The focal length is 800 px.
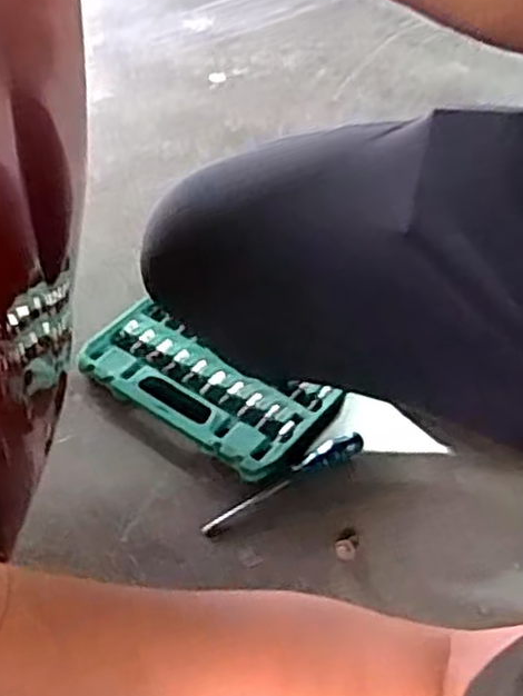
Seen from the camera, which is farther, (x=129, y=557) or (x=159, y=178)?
(x=159, y=178)

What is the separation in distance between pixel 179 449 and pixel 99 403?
0.326 feet

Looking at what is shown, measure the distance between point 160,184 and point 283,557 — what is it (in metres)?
0.64

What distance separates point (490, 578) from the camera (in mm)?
727

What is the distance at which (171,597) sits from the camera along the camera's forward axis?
0.33 metres

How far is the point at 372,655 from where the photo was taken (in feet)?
1.05

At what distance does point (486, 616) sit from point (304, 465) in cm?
21.5

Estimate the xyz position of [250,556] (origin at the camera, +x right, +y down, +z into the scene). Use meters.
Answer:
(-0.009, 0.191, 0.720)

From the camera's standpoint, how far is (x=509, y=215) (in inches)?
20.99

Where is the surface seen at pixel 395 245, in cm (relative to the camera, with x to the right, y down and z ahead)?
(8.4, -6.3, 54.0)

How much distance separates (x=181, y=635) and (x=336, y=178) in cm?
37.3

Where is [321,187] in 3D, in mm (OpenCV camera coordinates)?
(40, -109, 591)

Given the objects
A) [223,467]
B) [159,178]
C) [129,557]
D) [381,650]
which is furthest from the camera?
[159,178]

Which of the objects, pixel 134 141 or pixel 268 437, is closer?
pixel 268 437

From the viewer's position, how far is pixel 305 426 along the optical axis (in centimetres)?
81.7

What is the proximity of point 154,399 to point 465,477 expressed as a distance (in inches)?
12.78

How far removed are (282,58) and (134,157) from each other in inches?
14.70

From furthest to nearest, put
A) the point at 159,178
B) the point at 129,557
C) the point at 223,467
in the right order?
1. the point at 159,178
2. the point at 223,467
3. the point at 129,557

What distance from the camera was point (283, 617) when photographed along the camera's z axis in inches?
13.12

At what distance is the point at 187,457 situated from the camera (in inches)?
30.99

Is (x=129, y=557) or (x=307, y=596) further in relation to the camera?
(x=129, y=557)

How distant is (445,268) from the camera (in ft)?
1.70

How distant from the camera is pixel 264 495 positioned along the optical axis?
763mm
